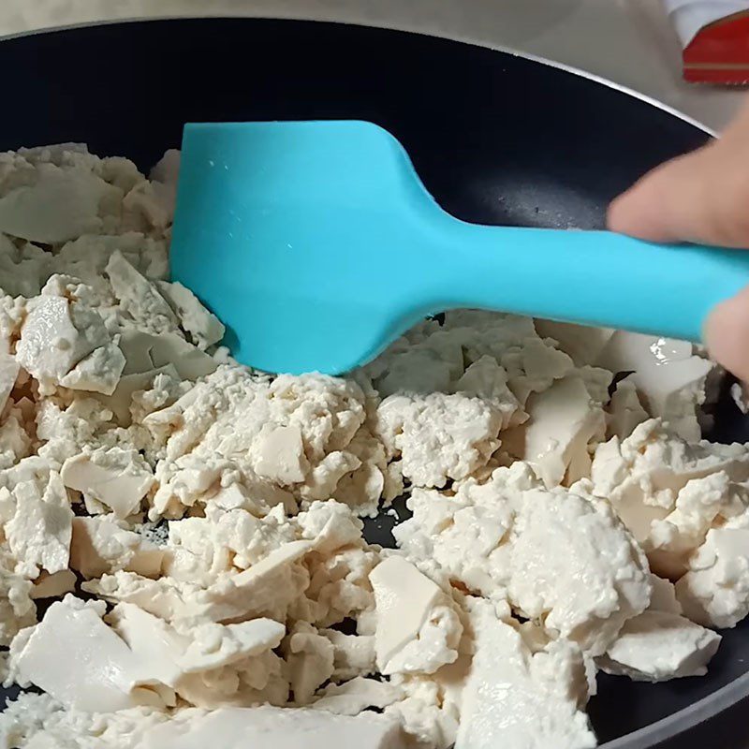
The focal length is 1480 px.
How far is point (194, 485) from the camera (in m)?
0.344
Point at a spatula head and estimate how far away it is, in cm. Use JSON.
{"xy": [301, 240], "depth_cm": 37.5}
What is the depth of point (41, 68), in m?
0.400
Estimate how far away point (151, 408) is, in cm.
36.3
